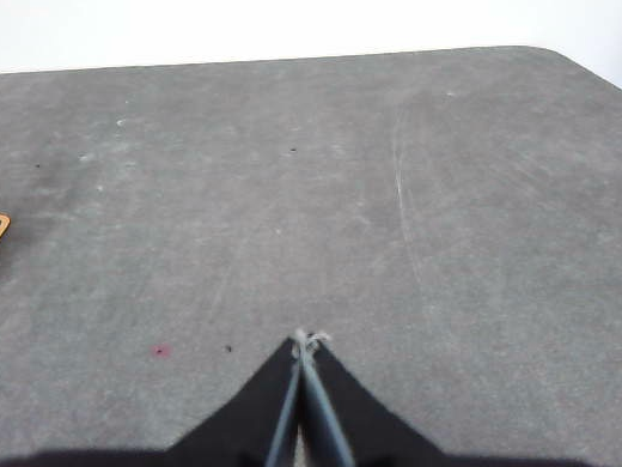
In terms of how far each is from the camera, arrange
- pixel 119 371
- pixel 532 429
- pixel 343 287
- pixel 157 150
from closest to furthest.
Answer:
pixel 532 429
pixel 119 371
pixel 343 287
pixel 157 150

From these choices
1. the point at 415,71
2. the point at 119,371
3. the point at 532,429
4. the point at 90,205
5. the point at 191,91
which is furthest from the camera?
the point at 415,71

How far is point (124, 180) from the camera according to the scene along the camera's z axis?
44.7 centimetres

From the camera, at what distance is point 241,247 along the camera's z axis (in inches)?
14.41

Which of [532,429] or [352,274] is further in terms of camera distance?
[352,274]

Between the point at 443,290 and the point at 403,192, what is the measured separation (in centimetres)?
11.9

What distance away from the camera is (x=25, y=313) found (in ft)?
1.026

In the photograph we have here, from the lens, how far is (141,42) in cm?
69.6

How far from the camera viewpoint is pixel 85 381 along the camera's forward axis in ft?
0.886

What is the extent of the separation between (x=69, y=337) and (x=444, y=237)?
24.4cm

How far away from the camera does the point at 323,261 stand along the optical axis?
35.1 centimetres

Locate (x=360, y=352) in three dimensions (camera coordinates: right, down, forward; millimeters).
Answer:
(26, 63, 285)

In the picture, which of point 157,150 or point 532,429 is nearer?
point 532,429

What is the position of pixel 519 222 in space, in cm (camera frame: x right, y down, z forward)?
(14.9, -0.8, 38.8)

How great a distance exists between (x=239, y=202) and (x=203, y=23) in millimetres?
379

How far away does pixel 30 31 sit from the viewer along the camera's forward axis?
671mm

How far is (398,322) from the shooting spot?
0.999 ft

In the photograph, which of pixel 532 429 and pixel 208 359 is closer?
pixel 532 429

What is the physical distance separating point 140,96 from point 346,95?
23.2cm

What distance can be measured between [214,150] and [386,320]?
10.24 inches

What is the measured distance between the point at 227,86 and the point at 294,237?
326mm

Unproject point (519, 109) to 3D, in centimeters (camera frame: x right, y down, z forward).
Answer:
(21.6, -12.8, 56.4)

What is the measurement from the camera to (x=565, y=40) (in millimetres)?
748
